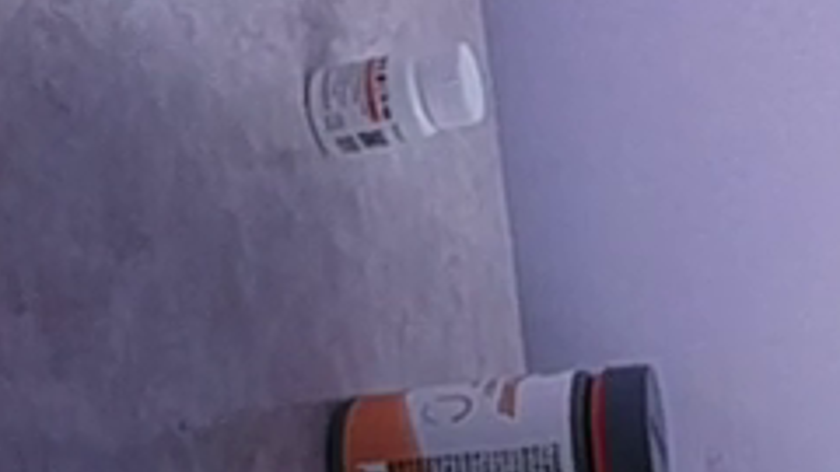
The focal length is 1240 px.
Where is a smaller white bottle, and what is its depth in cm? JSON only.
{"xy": [379, 103], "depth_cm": 43.3}
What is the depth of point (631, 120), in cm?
80.1
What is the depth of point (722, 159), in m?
0.781
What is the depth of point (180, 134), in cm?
34.0
